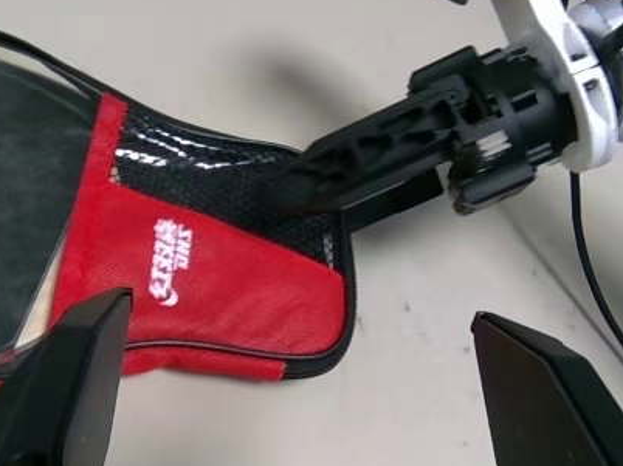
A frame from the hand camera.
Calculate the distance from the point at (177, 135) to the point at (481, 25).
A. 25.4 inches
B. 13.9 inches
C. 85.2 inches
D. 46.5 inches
B. 13.9 inches
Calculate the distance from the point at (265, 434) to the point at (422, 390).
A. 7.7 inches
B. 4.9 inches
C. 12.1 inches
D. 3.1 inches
D. 3.1 inches
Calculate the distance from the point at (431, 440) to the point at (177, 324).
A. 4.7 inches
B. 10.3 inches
A. 4.7 inches
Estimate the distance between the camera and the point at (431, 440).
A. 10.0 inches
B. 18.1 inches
A. 10.0 inches
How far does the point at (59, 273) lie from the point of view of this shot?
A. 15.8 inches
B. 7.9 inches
B. 7.9 inches
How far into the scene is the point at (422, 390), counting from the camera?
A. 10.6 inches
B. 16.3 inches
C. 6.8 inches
A. 10.6 inches
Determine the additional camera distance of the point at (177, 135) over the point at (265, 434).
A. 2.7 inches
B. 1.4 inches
B. 1.4 inches
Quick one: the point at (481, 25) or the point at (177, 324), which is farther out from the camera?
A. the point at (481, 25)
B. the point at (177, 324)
A. the point at (481, 25)
